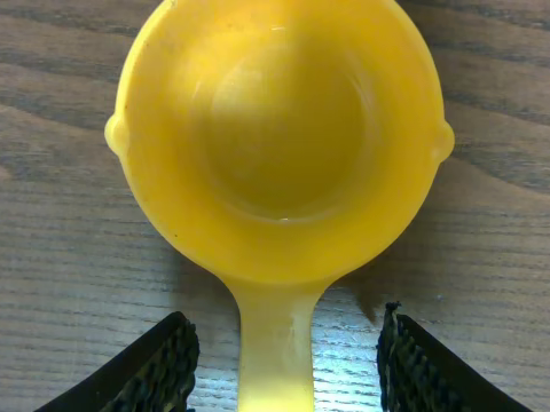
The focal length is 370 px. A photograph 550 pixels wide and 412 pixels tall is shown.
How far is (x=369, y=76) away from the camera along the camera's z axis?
0.090 metres

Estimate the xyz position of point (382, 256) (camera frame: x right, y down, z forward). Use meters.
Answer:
(0.031, 0.015, 0.107)

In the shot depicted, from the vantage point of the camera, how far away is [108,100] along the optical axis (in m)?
0.107

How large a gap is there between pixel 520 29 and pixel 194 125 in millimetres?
92

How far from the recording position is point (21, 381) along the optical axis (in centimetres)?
11.7

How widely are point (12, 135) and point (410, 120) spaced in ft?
0.359

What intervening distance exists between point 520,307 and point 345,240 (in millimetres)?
62

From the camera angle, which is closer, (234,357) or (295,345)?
(295,345)

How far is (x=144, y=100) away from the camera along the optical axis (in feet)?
0.257

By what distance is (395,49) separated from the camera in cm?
7.8

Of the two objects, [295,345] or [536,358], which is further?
[536,358]

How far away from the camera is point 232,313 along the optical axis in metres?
0.111

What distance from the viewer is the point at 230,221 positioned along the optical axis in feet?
0.318

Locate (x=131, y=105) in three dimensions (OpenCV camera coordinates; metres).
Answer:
(-0.028, -0.020, 0.074)

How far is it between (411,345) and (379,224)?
1.04 inches

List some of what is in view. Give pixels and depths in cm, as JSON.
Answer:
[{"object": "bright yellow plastic scoop", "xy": [277, 127], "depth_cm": 10.1}]

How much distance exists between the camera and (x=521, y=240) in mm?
104
